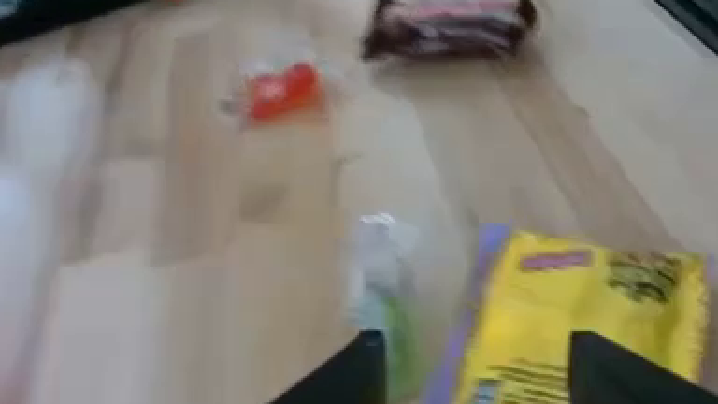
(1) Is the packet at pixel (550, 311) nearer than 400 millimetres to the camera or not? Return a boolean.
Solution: true
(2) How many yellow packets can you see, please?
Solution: There is one yellow packet.
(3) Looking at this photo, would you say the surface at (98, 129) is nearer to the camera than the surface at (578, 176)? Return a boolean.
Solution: false
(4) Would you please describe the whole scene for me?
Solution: Several small wrapped items are spread out on a light brown surface, including a red one in clear wrapping, a dark brown one, a clear and green one, and a yellow packet with purple edges. A blurry white object is at the left, and dark gripper fingers show at the bottom. The picture is rather blurry overall.
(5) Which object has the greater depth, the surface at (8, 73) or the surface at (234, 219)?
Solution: the surface at (8, 73)
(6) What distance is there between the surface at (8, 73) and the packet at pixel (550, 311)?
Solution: 445 millimetres
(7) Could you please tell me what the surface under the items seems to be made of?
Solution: It seems to be made of wood, or something with a wood-look finish.
